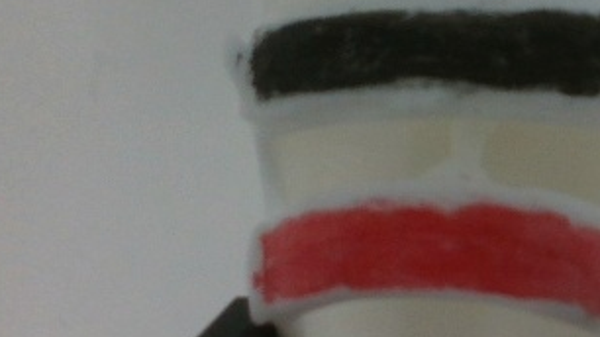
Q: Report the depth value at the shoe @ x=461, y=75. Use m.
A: 0.101
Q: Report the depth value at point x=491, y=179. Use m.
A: 0.100
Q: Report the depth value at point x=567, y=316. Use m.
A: 0.098
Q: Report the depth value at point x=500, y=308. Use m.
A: 0.099
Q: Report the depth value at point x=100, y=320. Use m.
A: 0.314
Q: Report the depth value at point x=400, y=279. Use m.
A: 0.100
